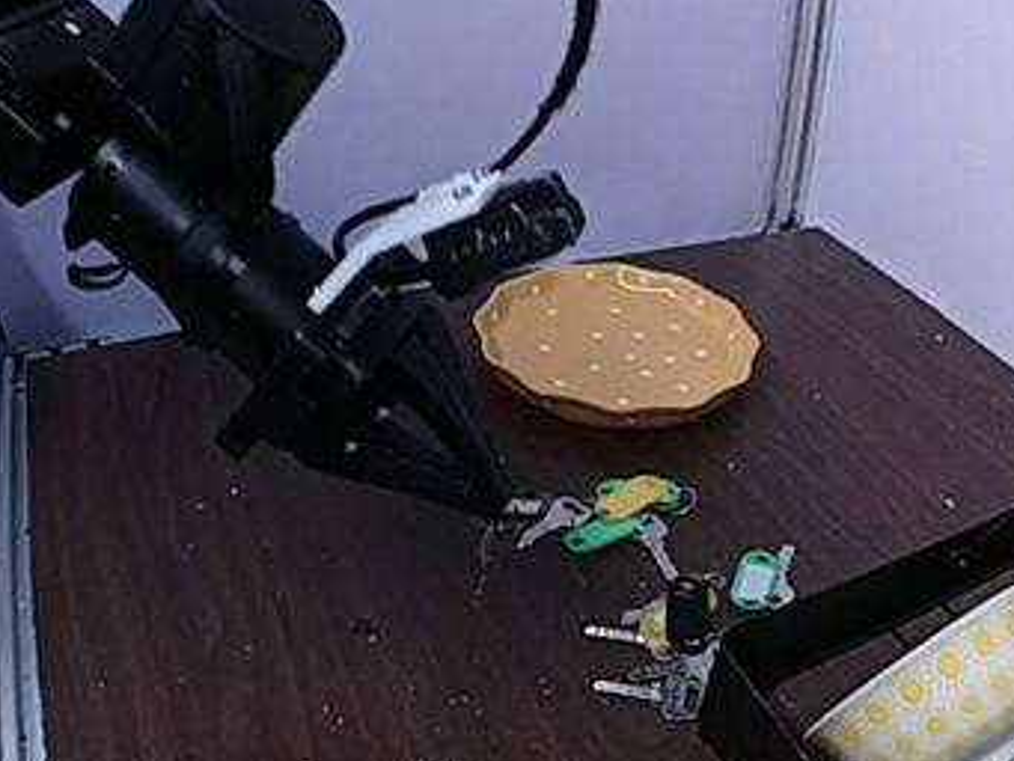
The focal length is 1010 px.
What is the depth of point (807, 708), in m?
0.43
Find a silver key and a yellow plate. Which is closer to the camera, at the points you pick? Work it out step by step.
Silver key: at (566, 512), depth ≈ 56.0 cm
Yellow plate: at (611, 343), depth ≈ 69.2 cm
Comparison: 56.0 < 69.2
Closer to the camera: silver key
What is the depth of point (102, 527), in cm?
55.1
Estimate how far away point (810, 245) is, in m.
0.86
